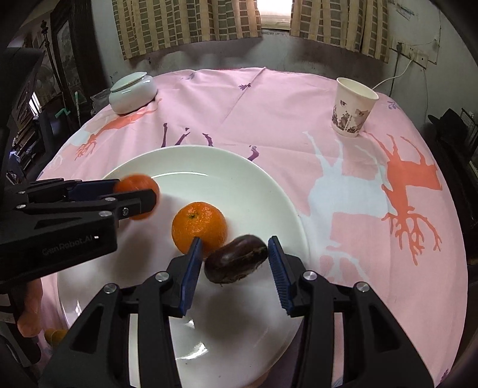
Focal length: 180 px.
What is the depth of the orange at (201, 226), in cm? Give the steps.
Physical size ≈ 4.5 cm
Opposite edges: (175, 245), (222, 213)
Apparent size = √((222 - 175)² + (245 - 213)²) = 57 px
Depth = focal length × physical size / apparent size = 180 × 4.5 / 57 = 14.2 cm
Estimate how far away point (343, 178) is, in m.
0.20
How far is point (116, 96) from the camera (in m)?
0.34
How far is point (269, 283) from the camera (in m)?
0.13
